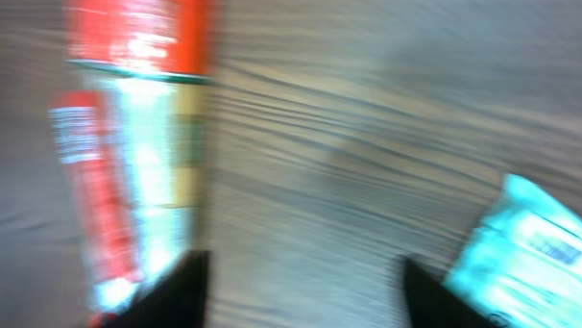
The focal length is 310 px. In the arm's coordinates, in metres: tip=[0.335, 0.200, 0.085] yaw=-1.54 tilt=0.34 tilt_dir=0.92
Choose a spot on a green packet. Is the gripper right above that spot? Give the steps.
Green packet: pixel (532, 273)
Where the gripper would land: (347, 179)
Gap right in the picture ≈ 0.094 m
Gap up in the picture ≈ -0.034 m
Picture right, in the arm's axes = (cos(yaw), sin(yaw)) = (cos(-1.54), sin(-1.54)) = (0.031, -1.000)
Picture up, in the arm's axes = (-sin(yaw), cos(yaw)) = (1.000, 0.031)
Move = gap right × picture right + gap up × picture up = 0.094 × (0.031, -1.000) + (-0.034) × (1.000, 0.031) = (-0.031, -0.095) m
Target = tip + move = (0.335, 0.200) + (-0.031, -0.095) = (0.304, 0.105) m
Distance to move = √((-0.031)² + (-0.095)²) = 0.100 m
Lined up (within 0.02 m)? 0.100 ≥ 0.02, so no
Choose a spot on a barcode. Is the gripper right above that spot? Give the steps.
Barcode: pixel (551, 246)
Where the gripper would land: (347, 179)
Gap right in the picture ≈ 0.099 m
Gap up in the picture ≈ -0.019 m
Picture right, in the arm's axes = (cos(yaw), sin(yaw)) = (cos(-1.54), sin(-1.54)) = (0.031, -1.000)
Picture up, in the arm's axes = (-sin(yaw), cos(yaw)) = (1.000, 0.031)
Move = gap right × picture right + gap up × picture up = 0.099 × (0.031, -1.000) + (-0.019) × (1.000, 0.031) = (-0.016, -0.100) m
Target = tip + move = (0.335, 0.200) + (-0.016, -0.100) = (0.319, 0.100) m
Distance to move = √((-0.016)² + (-0.100)²) = 0.101 m
Lined up (within 0.02 m)? 0.101 ≥ 0.02, so no
